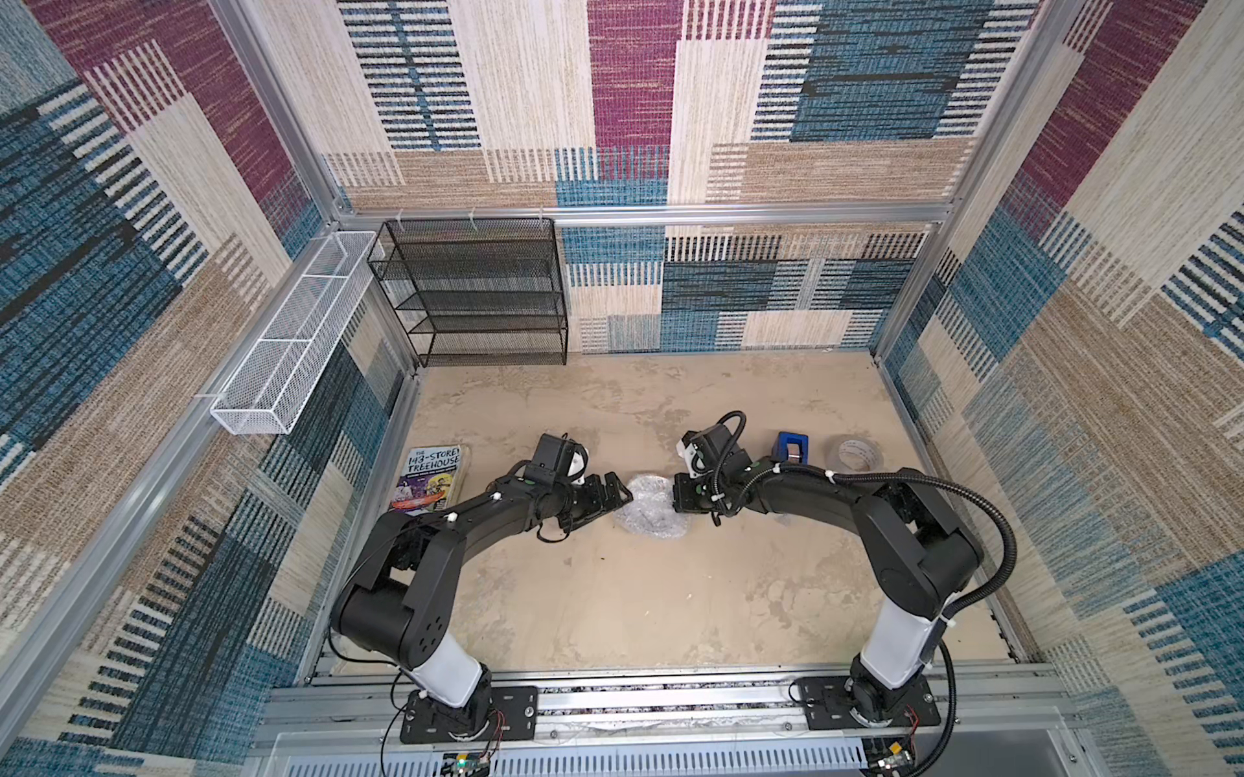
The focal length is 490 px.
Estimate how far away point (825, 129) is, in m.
0.854
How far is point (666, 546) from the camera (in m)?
0.890
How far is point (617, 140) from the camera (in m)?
0.862
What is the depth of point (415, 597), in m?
0.459
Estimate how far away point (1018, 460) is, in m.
0.842
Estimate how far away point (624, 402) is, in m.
1.144
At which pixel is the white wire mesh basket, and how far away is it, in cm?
(276, 381), 72.9 cm
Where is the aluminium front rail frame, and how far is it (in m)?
(581, 728), 0.739 m
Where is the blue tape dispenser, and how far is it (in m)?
(782, 440), 0.999 m
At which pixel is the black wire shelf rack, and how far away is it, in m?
(461, 291), 1.121 m
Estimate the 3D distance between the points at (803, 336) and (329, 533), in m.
1.141
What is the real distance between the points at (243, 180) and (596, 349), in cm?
74.6
